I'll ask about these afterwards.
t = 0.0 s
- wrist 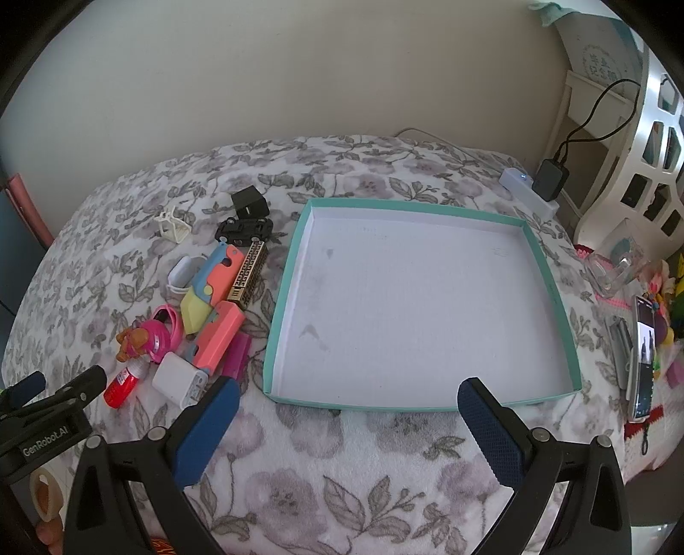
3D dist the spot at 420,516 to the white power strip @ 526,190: 0.480 m
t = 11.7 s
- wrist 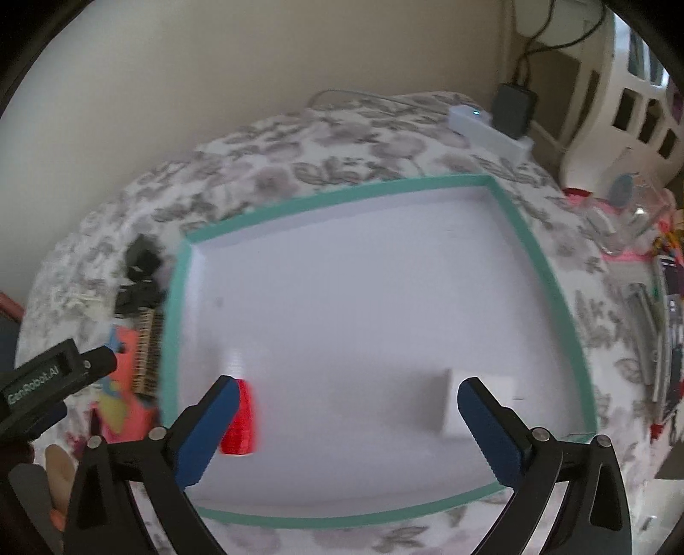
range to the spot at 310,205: 0.213 m
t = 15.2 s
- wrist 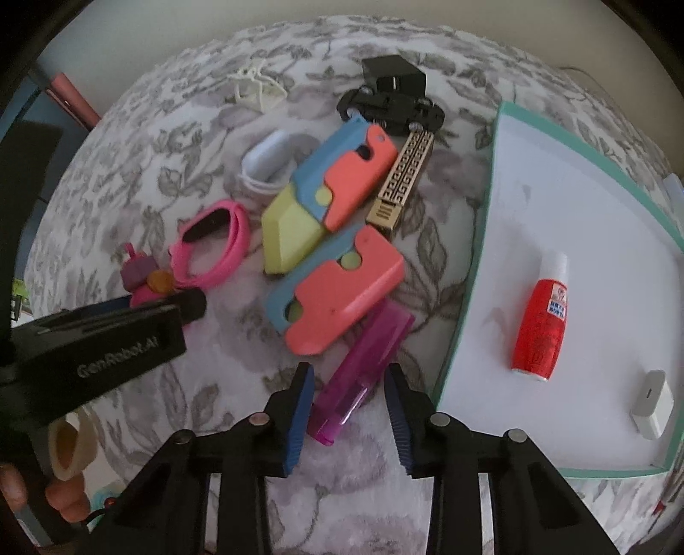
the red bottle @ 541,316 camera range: 0.108 m
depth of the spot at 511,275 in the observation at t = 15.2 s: 0.133 m
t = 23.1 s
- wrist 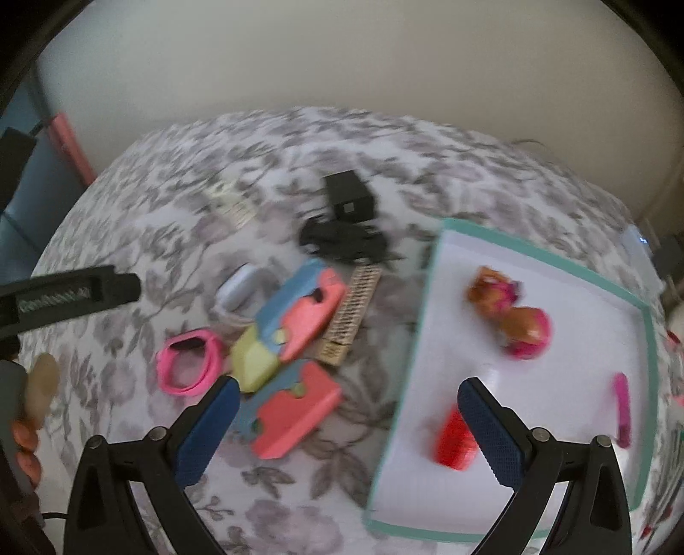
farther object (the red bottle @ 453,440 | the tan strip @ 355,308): the tan strip
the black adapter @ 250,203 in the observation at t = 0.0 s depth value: 0.313 m
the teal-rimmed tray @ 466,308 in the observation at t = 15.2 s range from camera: 0.106 m
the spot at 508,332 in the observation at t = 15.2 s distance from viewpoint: 0.127 m
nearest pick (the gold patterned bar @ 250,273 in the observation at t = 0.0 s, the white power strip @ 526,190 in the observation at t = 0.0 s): the gold patterned bar
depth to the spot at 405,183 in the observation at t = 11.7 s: 0.204 m
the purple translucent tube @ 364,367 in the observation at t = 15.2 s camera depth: 0.126 m
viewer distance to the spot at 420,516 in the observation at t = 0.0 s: 0.152 m
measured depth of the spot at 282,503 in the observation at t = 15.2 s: 0.122 m
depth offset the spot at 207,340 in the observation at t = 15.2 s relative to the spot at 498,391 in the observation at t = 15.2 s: 0.028 m
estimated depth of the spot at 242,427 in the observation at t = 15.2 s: 0.065 m
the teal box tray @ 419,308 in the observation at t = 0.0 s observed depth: 0.254 m
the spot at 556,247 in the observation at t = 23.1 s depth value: 0.224 m
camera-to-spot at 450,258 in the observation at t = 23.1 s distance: 0.218 m
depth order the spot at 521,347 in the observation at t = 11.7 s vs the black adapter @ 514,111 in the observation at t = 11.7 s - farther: the black adapter @ 514,111 in the observation at t = 11.7 s
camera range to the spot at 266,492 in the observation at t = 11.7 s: 0.142 m
